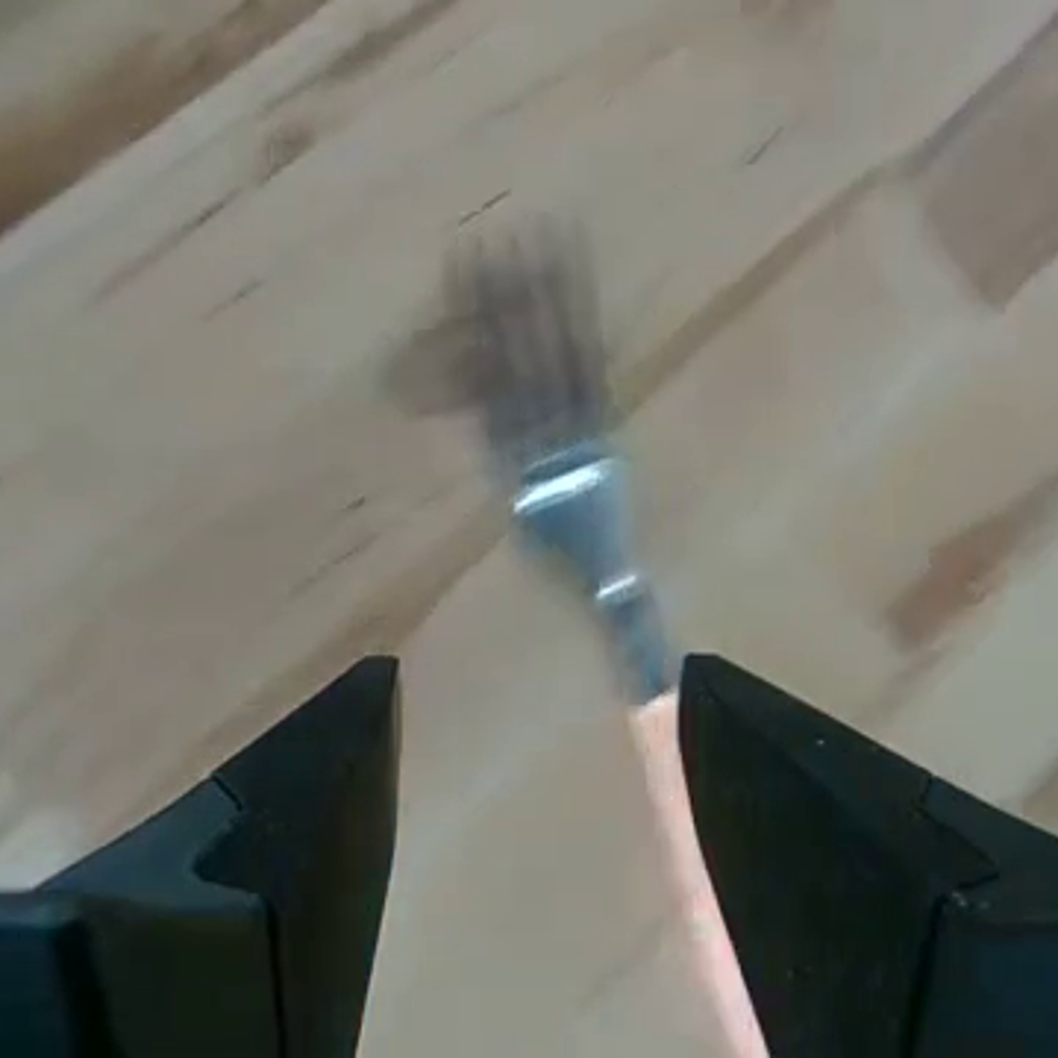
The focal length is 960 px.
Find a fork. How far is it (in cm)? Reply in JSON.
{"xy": [521, 283], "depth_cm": 18.5}
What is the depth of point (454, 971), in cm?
18.4
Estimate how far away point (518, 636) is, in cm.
18.6
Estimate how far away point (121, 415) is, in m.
0.17
